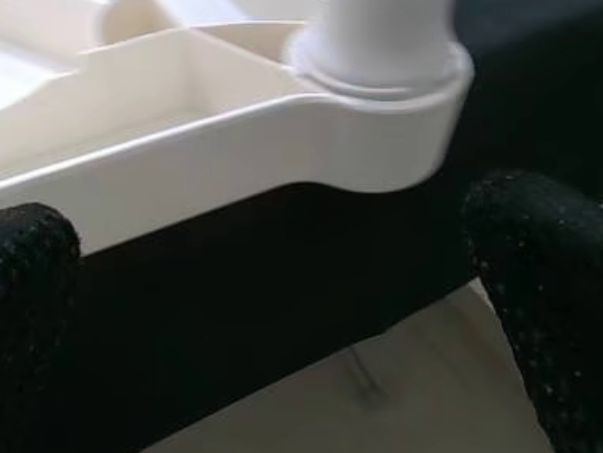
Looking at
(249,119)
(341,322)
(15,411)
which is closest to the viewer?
(15,411)

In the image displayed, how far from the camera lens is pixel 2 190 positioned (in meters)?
0.15

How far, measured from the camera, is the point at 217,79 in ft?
0.71

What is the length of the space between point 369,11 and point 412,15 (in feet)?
0.04

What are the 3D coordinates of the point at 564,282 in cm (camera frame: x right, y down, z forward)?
(3.1, 0.7, 8.2)

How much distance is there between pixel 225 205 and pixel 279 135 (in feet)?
0.11

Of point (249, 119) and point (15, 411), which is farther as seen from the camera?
point (249, 119)

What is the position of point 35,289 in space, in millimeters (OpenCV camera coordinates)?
(-34, 8, 81)

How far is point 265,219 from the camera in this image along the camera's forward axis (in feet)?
0.76

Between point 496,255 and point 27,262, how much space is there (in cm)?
6.4

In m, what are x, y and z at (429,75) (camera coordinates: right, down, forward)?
(0.040, -0.047, 0.203)

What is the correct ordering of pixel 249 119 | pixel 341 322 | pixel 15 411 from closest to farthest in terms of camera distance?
1. pixel 15 411
2. pixel 249 119
3. pixel 341 322

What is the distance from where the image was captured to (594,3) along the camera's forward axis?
32.4 cm

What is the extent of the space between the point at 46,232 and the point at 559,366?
68 mm

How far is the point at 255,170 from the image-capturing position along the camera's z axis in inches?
8.00

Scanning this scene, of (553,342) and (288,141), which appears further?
(288,141)

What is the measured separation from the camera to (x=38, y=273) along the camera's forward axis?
82 mm

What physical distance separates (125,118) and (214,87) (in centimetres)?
3.2

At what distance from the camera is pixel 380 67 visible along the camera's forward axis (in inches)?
7.89

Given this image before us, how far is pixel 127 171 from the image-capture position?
174 mm

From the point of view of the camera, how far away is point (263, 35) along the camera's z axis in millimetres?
224

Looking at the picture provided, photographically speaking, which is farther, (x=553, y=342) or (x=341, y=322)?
(x=341, y=322)
